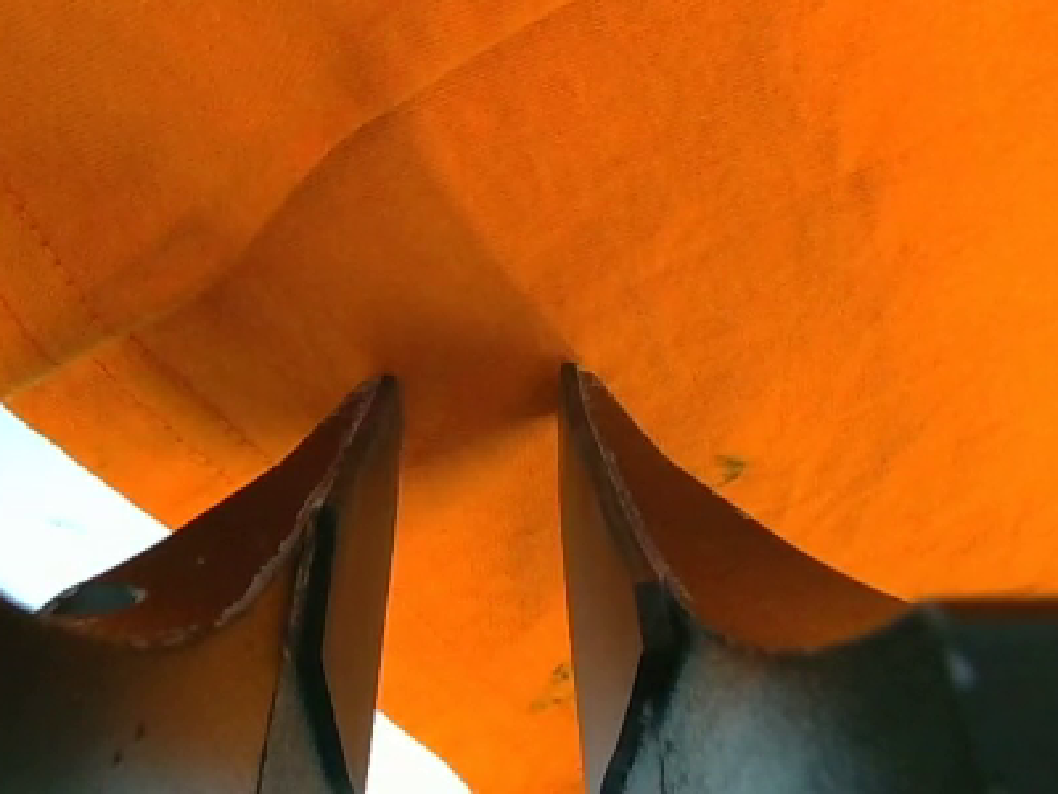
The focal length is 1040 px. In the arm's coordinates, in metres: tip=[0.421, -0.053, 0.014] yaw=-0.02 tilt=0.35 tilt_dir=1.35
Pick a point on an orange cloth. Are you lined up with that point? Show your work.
Orange cloth: at (781, 27)
Going straight down, the gripper lands at: (471, 393)
Gap right in the image: about 0.038 m
Gap up in the image: about 0.053 m
Image right, in the arm's axes = (cos(yaw), sin(yaw)) = (cos(-0.02), sin(-0.02)) = (1.000, -0.020)
Image up, in the arm's axes = (-sin(yaw), cos(yaw)) = (0.020, 1.000)
Move = gap right * image right + gap up * image up = 0.038 * (1.000, -0.020) + 0.053 * (0.020, 1.000) = (0.039, 0.052) m
New position = tip + move = (0.421, -0.053) + (0.039, 0.052) = (0.460, -0.001) m
Distance to move = sqrt(0.039^2 + 0.052^2) = 0.065 m
Lined up (within 0.02 m)? 0.065 >= 0.02, so no
